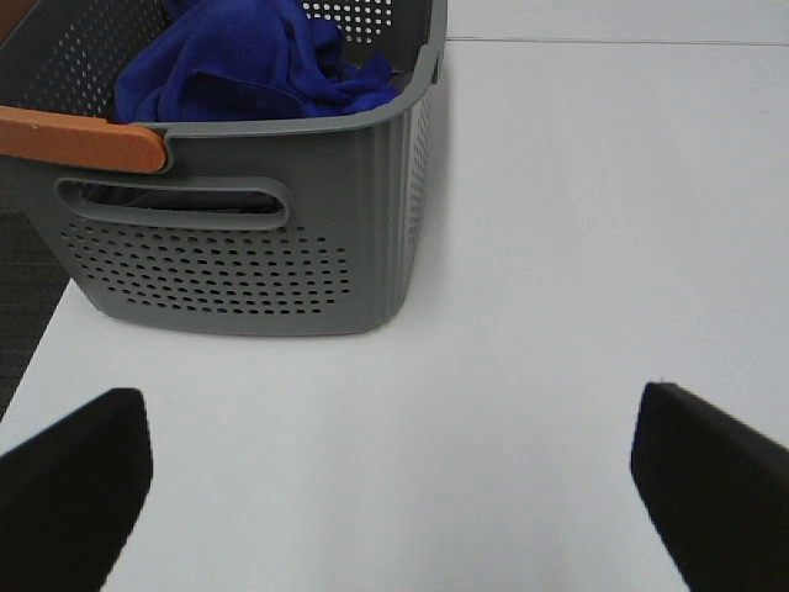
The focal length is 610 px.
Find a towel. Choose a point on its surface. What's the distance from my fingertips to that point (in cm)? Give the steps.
Where the fingertips would meet: at (391, 429), depth ≈ 12.1 cm
Towel: at (248, 61), depth ≈ 48.7 cm
Ahead = object depth - fingertip depth = 48.7 - 12.1 = 36.6 cm
Right of the fingertips ≈ -11.4 cm
Down from the fingertips ≈ -19.7 cm
Straight-line distance = sqrt(ahead^2 + right^2 + down^2) = sqrt(36.6^2 + (-11.4)^2 + (-19.7)^2) = 43.1 cm
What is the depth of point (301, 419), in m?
0.388
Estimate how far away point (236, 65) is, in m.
0.489
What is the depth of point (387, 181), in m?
0.320
